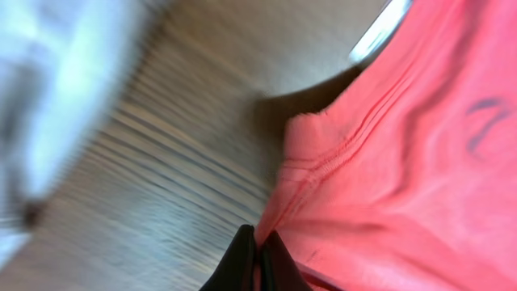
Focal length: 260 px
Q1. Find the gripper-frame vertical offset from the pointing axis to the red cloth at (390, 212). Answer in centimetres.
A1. down 2.6 centimetres

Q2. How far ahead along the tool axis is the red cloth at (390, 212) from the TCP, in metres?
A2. approximately 0.045 metres

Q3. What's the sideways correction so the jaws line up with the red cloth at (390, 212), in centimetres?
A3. right 7.5 centimetres

